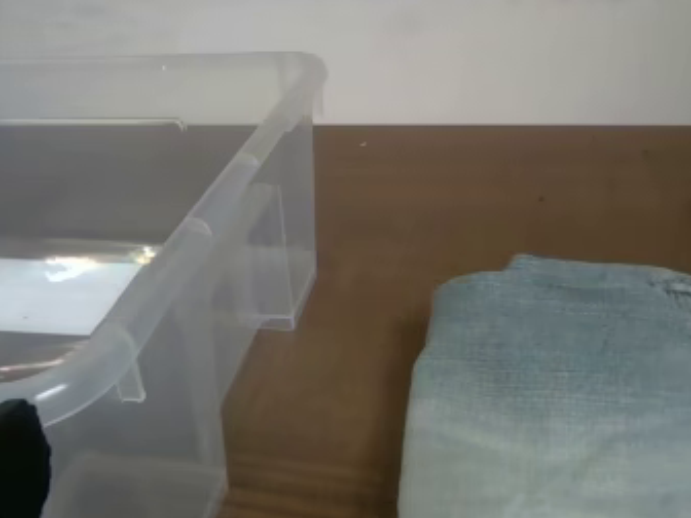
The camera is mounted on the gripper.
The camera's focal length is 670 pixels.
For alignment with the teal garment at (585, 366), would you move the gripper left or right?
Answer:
right
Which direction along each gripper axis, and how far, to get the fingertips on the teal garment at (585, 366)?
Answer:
Right 9.0 centimetres / down 10.7 centimetres / forward 14.6 centimetres.
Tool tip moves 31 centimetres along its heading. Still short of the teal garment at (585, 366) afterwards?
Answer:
No.
